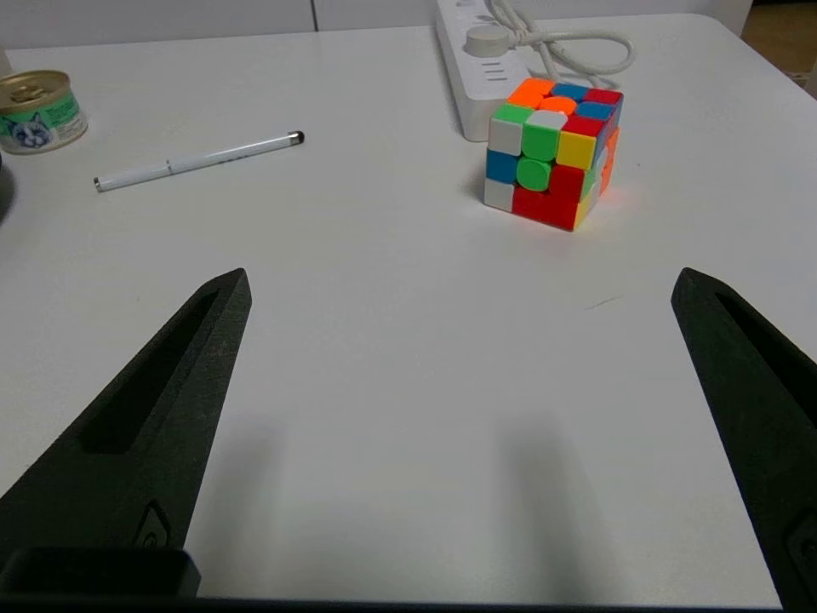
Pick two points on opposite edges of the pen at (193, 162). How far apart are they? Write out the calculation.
Real span ≈ 14.1 cm
Endpoints: (95, 186), (303, 136)
Span in the image = √((303 − 95)² + (186 − 136)²) = 214 px
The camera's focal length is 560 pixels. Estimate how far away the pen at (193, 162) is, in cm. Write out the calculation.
Distance from the camera = focal length × real span ÷ span in the image = 560 × 14.1 ÷ 214 = 36.9 cm
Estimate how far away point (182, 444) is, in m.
0.090
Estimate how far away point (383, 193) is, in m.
0.345
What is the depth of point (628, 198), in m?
0.332
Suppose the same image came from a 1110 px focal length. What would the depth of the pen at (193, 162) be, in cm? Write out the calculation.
Distance from the camera = focal length × real span ÷ span in the image = 1110 × 14.1 ÷ 214 = 73.1 cm
